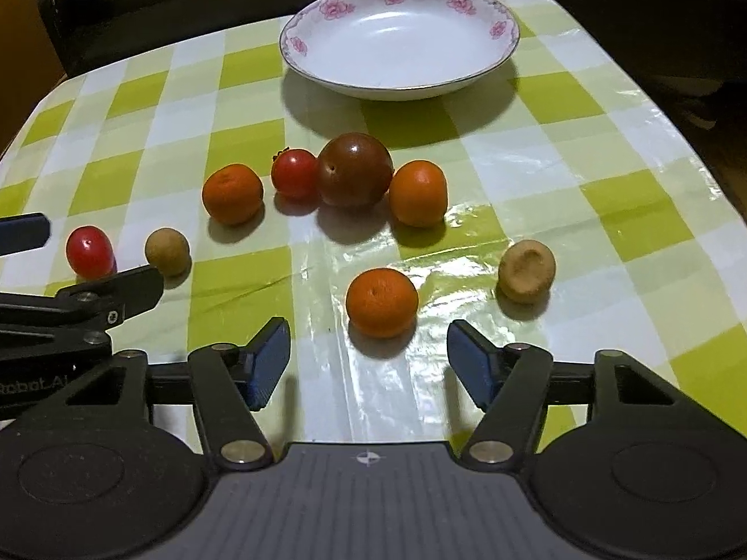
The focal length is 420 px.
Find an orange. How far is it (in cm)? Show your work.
Pixel: (381, 303)
Edge pixels: (344, 304), (419, 304)
Size in the image = 419 - 344 = 75 px
True size ≈ 3.2 cm
Distance from the camera = focal length · true size / size in the image = 420 · 3.2 / 75 = 17.9 cm
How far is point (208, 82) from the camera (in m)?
0.33
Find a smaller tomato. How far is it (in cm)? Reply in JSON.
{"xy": [295, 173], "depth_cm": 23.0}
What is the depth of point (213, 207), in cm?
22.3
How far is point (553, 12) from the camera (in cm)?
35.2
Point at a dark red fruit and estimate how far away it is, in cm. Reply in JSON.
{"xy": [355, 169], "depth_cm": 20.7}
